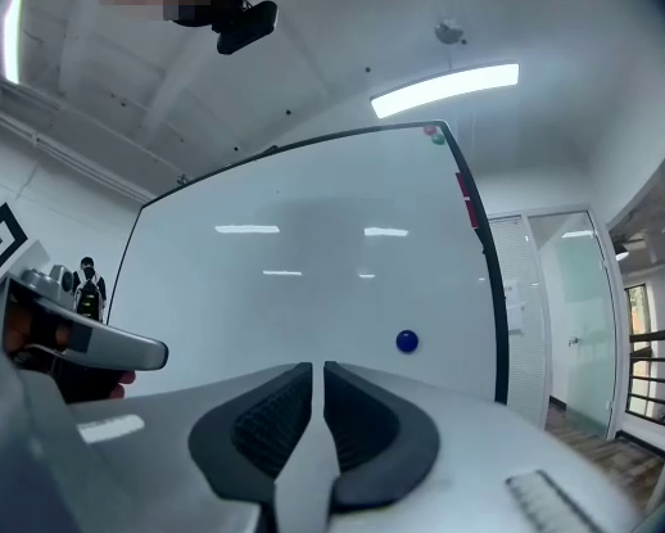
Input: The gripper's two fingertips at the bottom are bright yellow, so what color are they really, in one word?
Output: Black
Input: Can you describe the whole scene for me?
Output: A gripper with dark, textured fingers points toward a large whiteboard in a bright indoor space with white walls. A round blue object is on the board, with a few red and green items near its upper right corner. To the right there is a glass door and wood-look flooring, and a long light hangs from the ceiling.
Input: Depth reading at the small round blue magnet at pixel [406, 339]?
Output: Somewhere near 9.9 inches.
Input: Tell me how far into the scene the big whiteboard at pixel [288, 284] sits, measured from the camera.
Output: About 12.7 inches from the camera.
Input: Please compute the straight-line distance between the big whiteboard at pixel [288, 284] and the small round blue magnet at pixel [406, 339].
Output: Estimated: 8.0 inches.
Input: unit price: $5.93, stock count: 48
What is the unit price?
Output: It's $5.93
